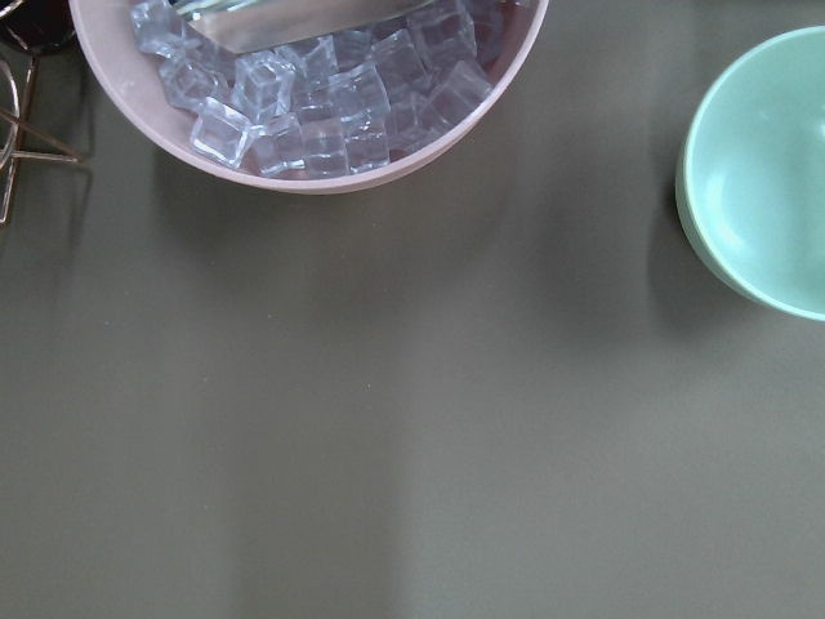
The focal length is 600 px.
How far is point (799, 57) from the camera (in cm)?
28.2
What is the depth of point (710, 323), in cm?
32.0
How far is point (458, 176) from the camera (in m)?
0.330
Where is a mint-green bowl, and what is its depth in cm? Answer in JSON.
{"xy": [752, 167], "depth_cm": 31.8}
